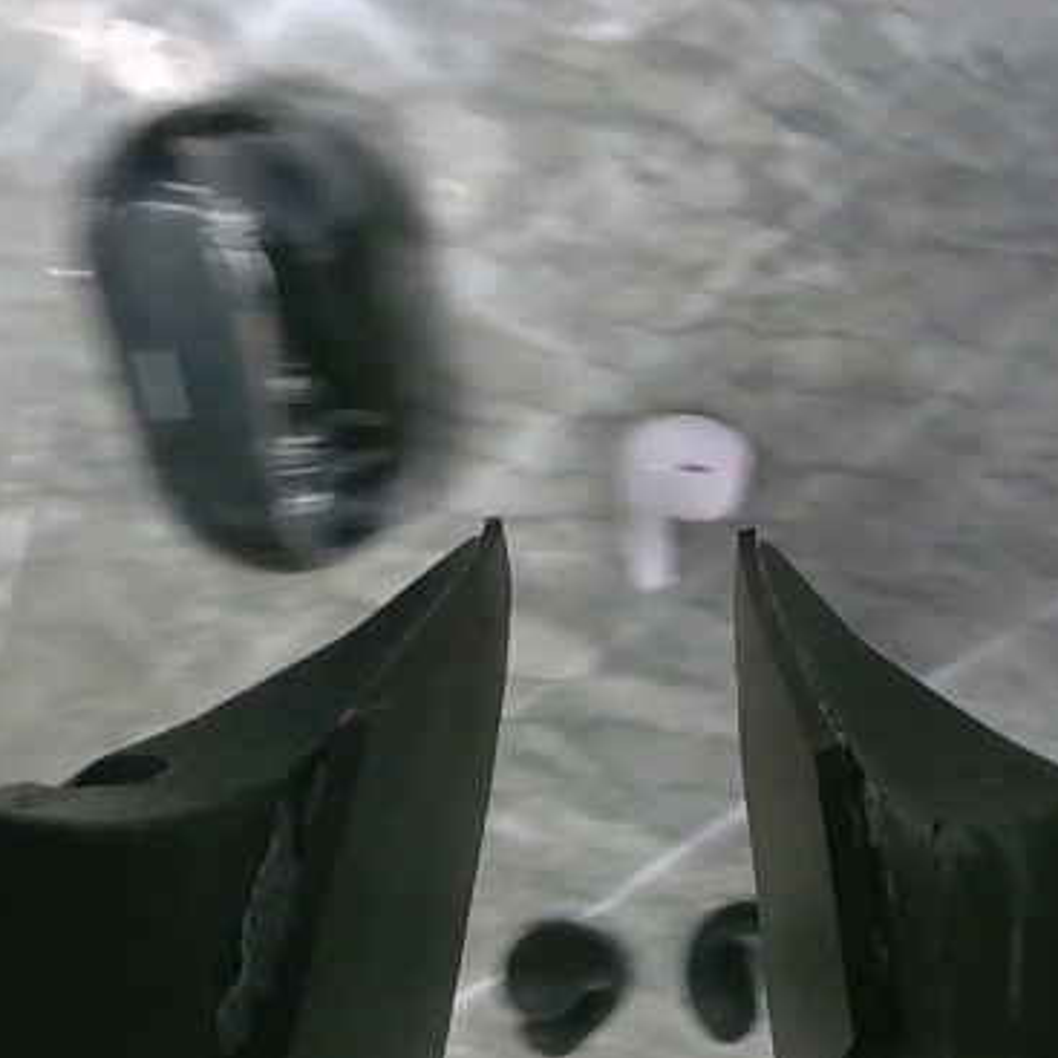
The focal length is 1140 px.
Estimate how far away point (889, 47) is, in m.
0.147
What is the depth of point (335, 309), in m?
0.147
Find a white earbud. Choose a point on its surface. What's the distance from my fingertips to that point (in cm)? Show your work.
Where the fingertips would meet: pixel (614, 567), depth ~ 14.9 cm
White earbud: pixel (681, 468), depth ~ 17.4 cm
Ahead = object depth - fingertip depth = 17.4 - 14.9 = 2.5 cm
Right of the fingertips ~ 0.9 cm
Down from the fingertips ~ -1.2 cm
Straight-line distance = sqrt(ahead**2 + right**2 + down**2) = sqrt(2.5**2 + 0.9**2 + (-1.2)**2) = 2.9 cm
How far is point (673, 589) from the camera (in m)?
0.183
